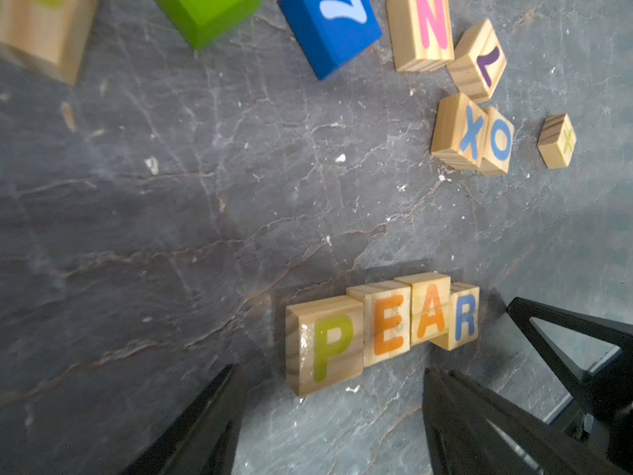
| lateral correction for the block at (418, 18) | right by 1.6 inches |
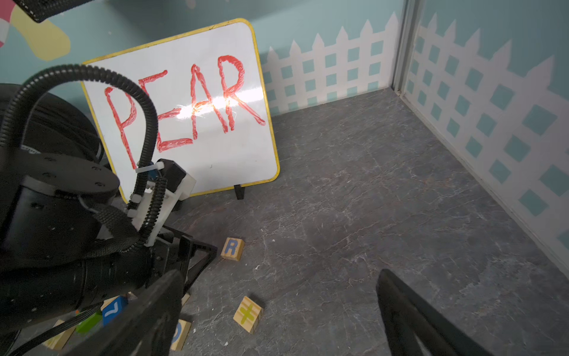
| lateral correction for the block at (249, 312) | left by 1.7 inches |
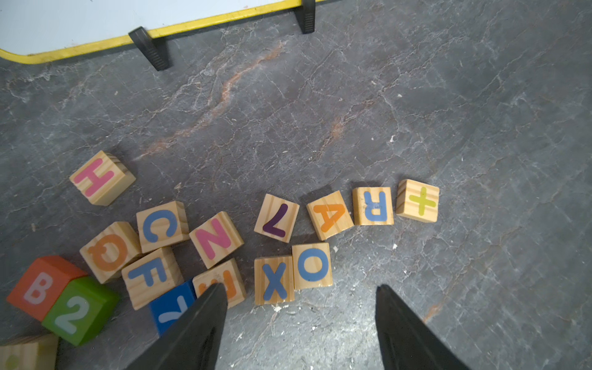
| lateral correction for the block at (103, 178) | left by 6.0 inches |
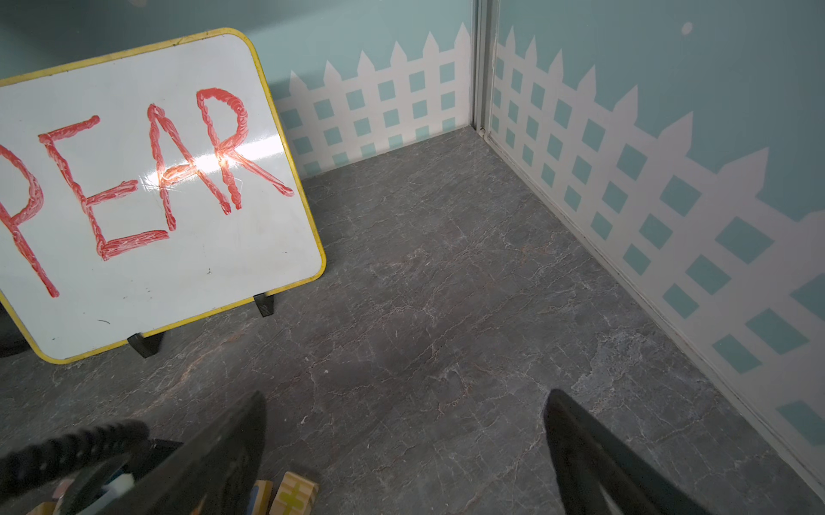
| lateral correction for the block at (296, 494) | left by 3.8 inches |
